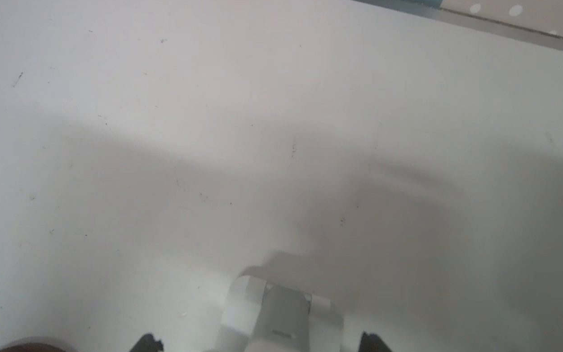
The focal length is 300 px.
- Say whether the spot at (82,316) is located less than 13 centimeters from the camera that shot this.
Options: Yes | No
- No
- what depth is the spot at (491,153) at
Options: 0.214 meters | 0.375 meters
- 0.214 meters
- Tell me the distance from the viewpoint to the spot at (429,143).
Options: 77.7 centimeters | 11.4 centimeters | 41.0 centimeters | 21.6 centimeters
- 21.6 centimeters
